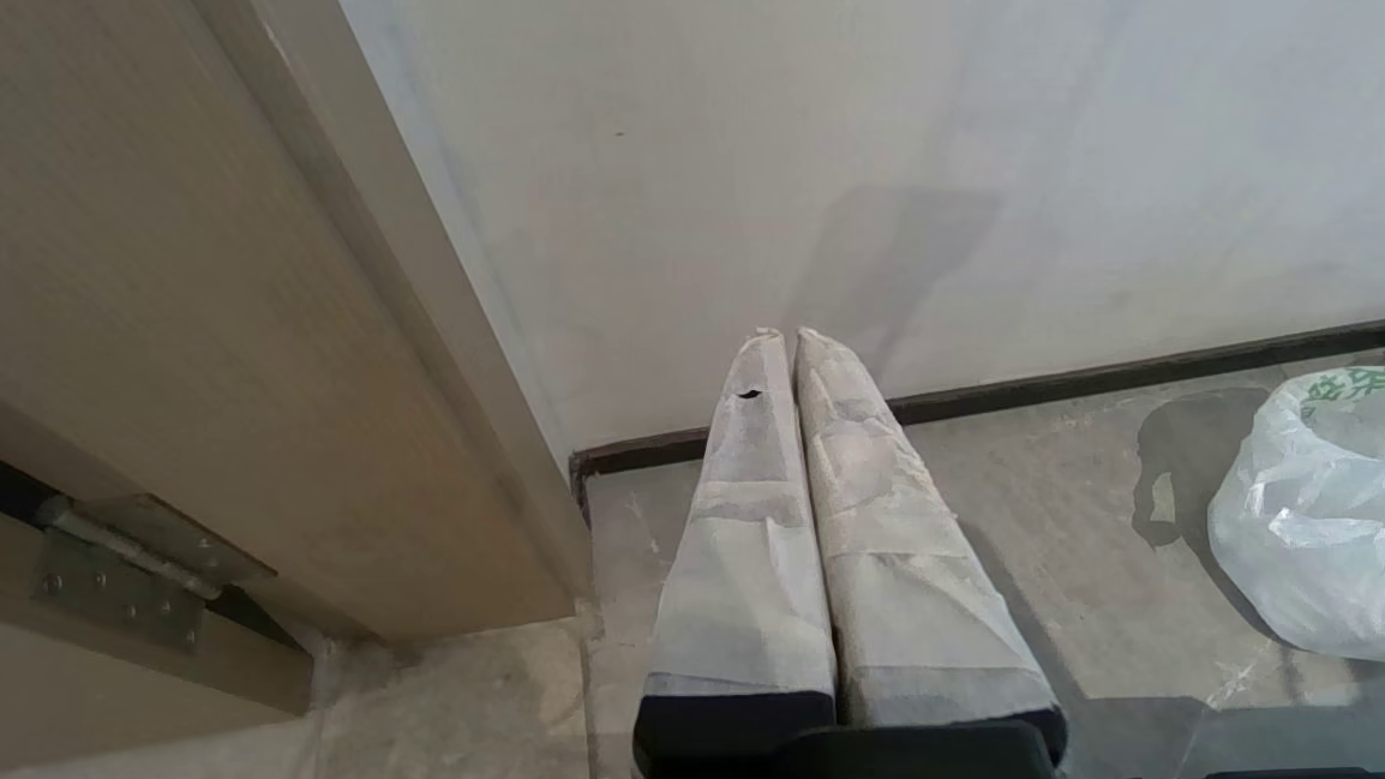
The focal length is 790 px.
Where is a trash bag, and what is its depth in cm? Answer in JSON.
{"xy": [1351, 499], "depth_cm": 62.0}
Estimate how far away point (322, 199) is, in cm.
30.7
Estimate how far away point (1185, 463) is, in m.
0.834
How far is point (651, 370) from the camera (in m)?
0.713
